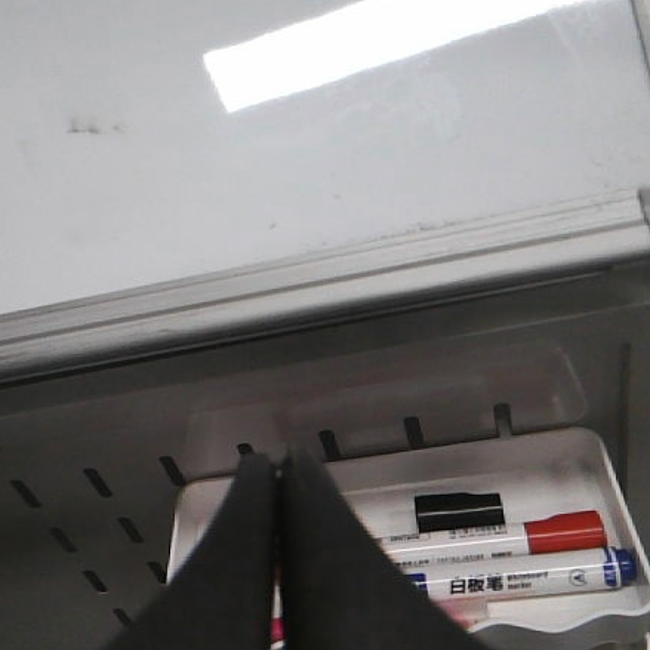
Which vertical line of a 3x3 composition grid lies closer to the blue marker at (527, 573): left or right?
Right
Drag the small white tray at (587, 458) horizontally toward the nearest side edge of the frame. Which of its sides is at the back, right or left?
Left
